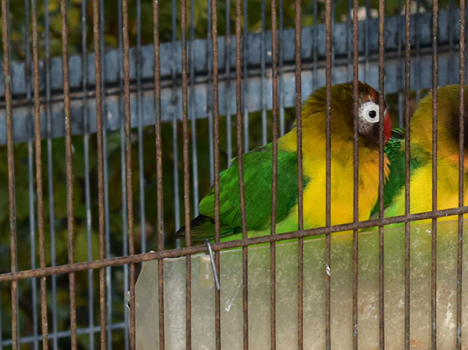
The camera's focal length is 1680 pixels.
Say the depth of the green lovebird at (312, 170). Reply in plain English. From where the picture was taken, the green lovebird at (312, 170) is about 93.3cm away.
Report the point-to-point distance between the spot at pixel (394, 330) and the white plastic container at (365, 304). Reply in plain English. The actual distance between the spot at pixel (394, 330) and the white plastic container at (365, 304) is close to 2.0cm.
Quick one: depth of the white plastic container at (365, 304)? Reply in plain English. Measured from the camera, the white plastic container at (365, 304) is 78.1cm away.
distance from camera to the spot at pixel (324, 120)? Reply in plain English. The spot at pixel (324, 120) sits 91.7cm from the camera.
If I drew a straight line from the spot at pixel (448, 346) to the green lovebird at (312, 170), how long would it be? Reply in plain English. From the spot at pixel (448, 346) to the green lovebird at (312, 170) it is 17.5cm.
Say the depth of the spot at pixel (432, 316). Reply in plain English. The image puts the spot at pixel (432, 316) at a depth of 77.6cm.
